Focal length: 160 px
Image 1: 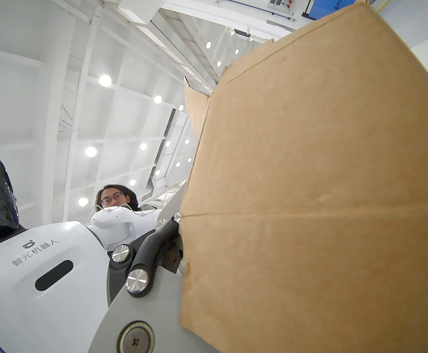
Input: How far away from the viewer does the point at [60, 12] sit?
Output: The point at [60, 12] sits about 2.15 m away.
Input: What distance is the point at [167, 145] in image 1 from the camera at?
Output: It's roughly 5.44 m from the lens.
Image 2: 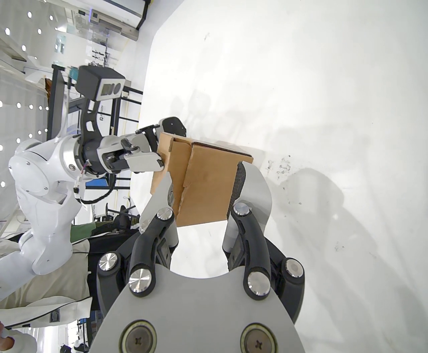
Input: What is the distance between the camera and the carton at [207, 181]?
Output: Close to 0.17 m.
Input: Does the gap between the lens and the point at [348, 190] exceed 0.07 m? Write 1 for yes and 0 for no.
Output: 1
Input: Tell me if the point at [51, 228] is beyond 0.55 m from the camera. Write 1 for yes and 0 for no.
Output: 0
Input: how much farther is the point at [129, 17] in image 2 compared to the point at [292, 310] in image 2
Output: Looks like 3.10 m.
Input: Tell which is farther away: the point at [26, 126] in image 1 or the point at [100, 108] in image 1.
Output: The point at [100, 108] in image 1 is the farther one.
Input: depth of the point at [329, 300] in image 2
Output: The depth is 0.11 m.
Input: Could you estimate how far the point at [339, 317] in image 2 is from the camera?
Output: It's about 0.10 m away.
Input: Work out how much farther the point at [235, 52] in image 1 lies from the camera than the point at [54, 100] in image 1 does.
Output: 2.46 m.
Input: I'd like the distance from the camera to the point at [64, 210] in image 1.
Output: Depth: 3.33 m.
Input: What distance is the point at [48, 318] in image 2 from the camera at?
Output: I'd say 0.62 m.
